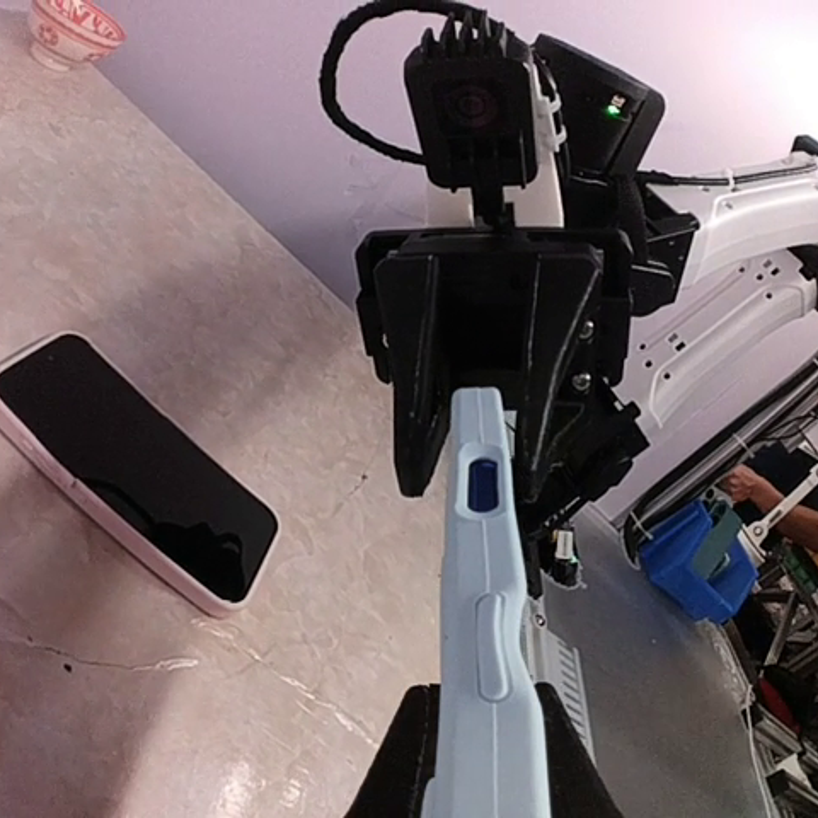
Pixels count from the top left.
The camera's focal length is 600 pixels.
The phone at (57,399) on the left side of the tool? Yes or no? Yes
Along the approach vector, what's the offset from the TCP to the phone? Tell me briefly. 13.7 cm or so.
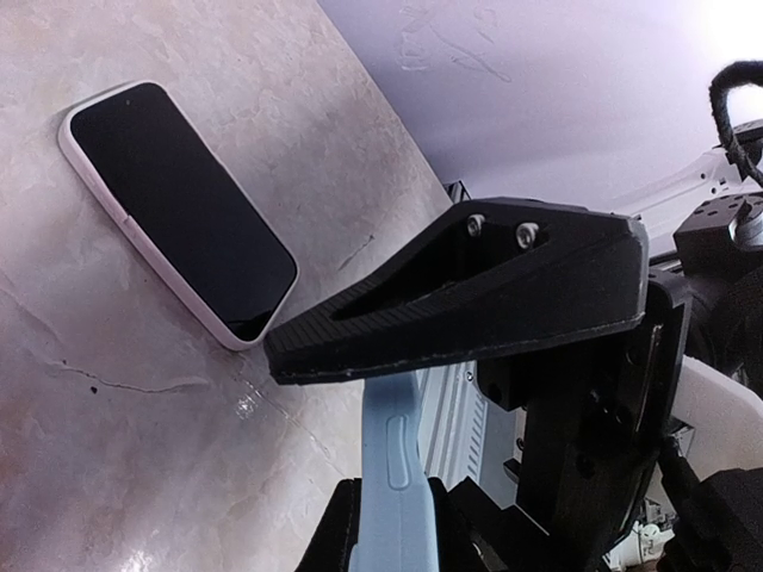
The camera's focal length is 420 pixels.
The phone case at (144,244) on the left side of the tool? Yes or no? Yes
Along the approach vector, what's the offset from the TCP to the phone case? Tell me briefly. 10.0 cm or so.
